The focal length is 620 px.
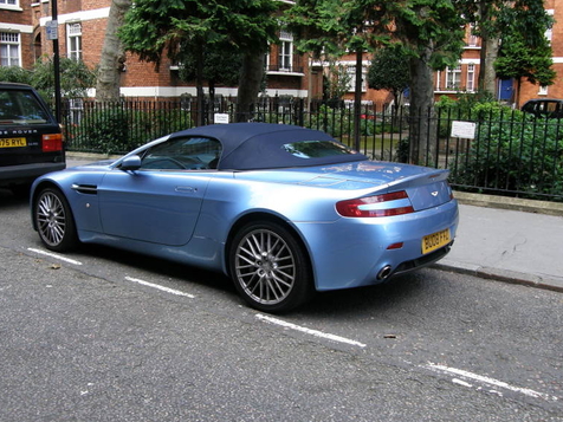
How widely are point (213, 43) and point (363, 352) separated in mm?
8206

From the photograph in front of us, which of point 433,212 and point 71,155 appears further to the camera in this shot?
point 71,155

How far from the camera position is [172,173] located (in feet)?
18.7

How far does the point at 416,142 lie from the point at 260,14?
377cm

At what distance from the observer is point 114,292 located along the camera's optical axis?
553 cm

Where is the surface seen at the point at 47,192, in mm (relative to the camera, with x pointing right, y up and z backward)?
(-2580, 209, -6761)

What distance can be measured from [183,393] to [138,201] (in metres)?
2.58

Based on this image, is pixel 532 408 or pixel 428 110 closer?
pixel 532 408

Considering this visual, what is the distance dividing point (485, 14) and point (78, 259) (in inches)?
705

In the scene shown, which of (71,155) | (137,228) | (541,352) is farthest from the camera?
(71,155)

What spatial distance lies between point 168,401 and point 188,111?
11.2m

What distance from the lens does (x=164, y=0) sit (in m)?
10.9

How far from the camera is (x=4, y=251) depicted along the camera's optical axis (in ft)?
22.7

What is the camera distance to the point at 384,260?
183 inches

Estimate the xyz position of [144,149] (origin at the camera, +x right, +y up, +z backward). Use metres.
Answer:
(-1.35, 0.61, -6.08)

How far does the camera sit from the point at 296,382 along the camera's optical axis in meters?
3.83

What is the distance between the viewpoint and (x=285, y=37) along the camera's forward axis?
3305 centimetres

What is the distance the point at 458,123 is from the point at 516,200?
1.38 m

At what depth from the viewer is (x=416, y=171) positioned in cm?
532

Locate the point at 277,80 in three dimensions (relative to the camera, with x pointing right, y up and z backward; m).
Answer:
(-0.22, 6.73, -32.15)

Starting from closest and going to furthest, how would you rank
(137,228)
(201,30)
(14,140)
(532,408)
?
(532,408) < (137,228) < (14,140) < (201,30)

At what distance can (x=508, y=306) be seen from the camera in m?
5.45
